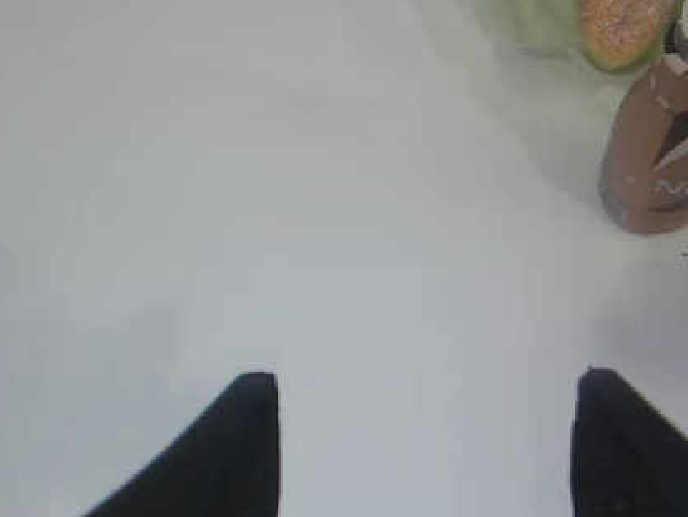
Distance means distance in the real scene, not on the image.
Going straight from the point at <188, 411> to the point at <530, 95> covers 10.2 inches.
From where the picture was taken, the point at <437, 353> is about 16.5 inches away.
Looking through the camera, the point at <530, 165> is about 17.8 inches away.
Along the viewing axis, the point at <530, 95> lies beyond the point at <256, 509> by 14.3 inches.
